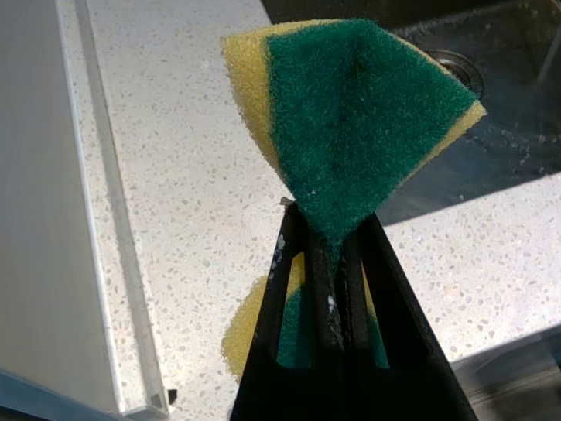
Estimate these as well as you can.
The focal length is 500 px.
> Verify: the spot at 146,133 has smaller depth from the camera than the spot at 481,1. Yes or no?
yes
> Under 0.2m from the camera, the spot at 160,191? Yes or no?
no
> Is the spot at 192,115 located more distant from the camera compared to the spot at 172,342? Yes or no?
yes
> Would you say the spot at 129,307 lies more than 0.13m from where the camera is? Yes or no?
yes
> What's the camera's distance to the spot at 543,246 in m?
around 0.325m
